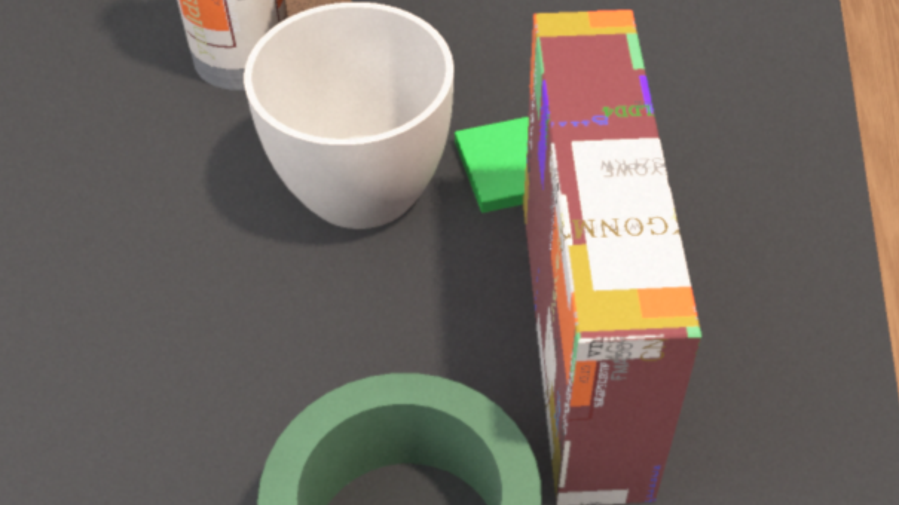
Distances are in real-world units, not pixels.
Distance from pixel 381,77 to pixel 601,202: 8 inches
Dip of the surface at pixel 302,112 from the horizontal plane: 73°
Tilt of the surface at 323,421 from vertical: 90°
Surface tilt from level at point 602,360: 90°
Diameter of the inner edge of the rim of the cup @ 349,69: 3 inches
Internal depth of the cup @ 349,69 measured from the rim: 3 inches
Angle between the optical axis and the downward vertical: 39°
